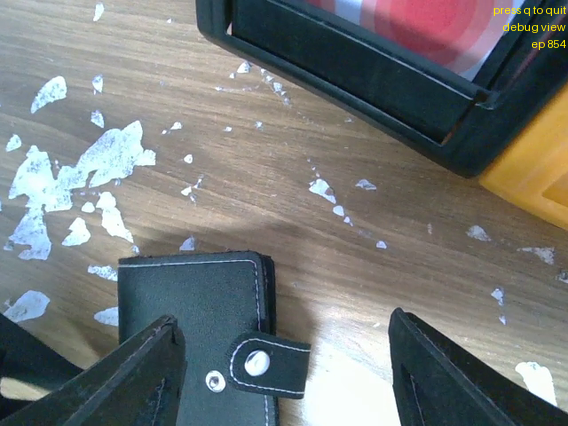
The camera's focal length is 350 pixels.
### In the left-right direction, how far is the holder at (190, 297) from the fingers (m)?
left by 0.040 metres

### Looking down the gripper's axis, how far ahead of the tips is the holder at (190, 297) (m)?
0.044 metres

